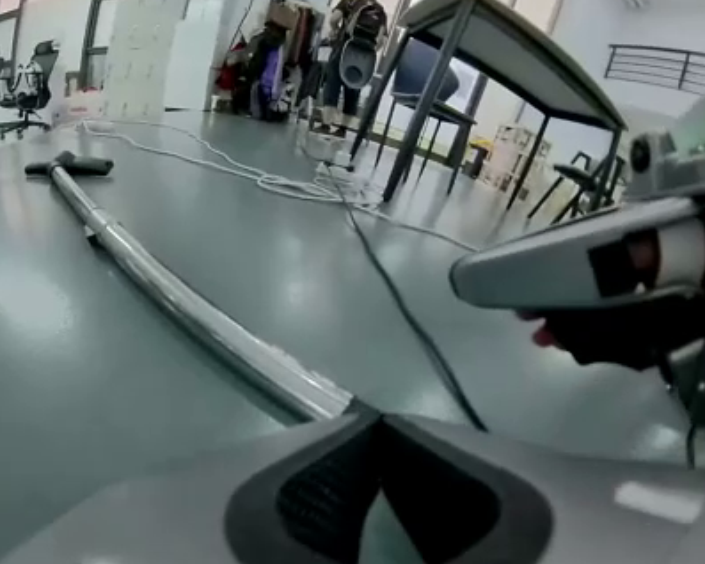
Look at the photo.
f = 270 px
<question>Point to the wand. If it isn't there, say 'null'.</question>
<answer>x=182, y=305</answer>
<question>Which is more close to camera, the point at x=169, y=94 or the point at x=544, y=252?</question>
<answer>The point at x=544, y=252, I think.</answer>
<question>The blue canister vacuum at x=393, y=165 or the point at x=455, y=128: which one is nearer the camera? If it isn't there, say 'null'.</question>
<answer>null</answer>
